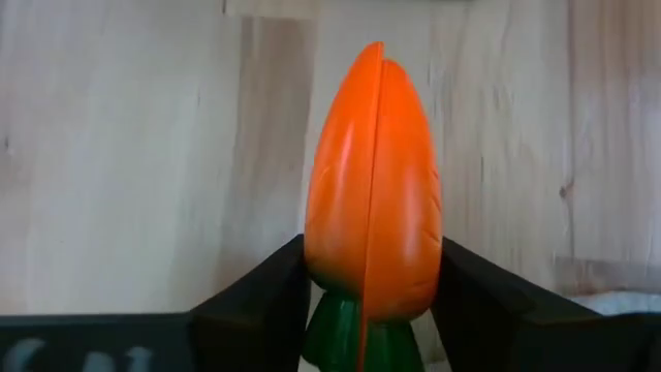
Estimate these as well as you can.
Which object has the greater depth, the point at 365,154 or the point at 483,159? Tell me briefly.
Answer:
The point at 483,159, by depth.
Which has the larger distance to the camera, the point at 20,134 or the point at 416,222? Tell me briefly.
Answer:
Probably the point at 20,134.
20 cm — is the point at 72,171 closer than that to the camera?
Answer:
yep
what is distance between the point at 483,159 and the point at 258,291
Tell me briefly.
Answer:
Approximately 9.9 cm.
